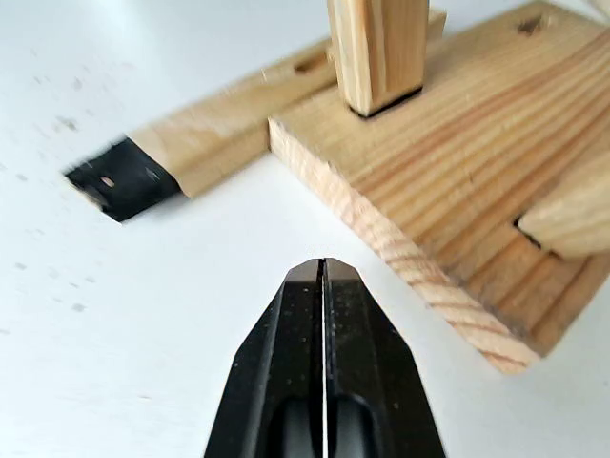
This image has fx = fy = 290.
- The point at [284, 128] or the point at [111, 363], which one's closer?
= point at [111, 363]
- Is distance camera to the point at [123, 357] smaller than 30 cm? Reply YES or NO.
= YES
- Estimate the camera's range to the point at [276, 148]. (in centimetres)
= 17.8
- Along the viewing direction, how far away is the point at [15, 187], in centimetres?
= 15.6
